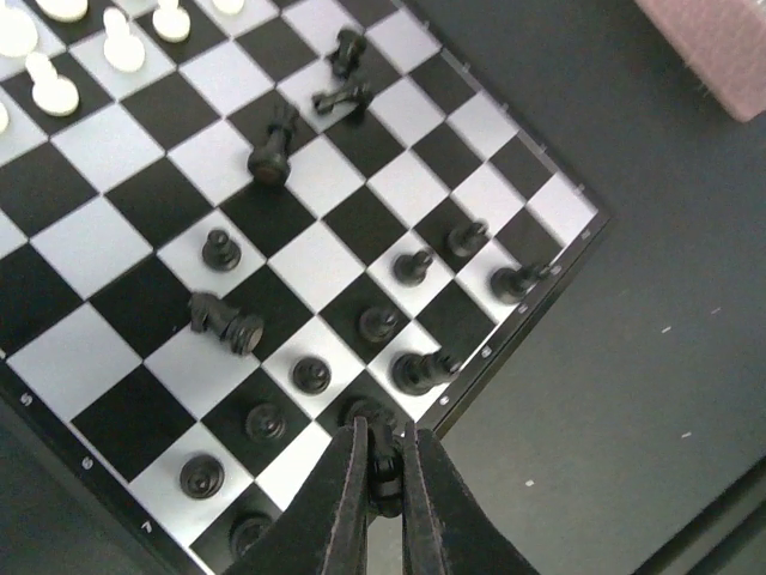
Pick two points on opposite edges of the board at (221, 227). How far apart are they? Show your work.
True size ≈ 26.8 cm
Opposite edges: (23, 420), (428, 27)
Size in pixels = √((428 - 23)² + (420 - 27)²) = 564 px
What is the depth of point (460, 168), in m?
0.25
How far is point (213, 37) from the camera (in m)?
0.22
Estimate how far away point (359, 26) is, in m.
0.25
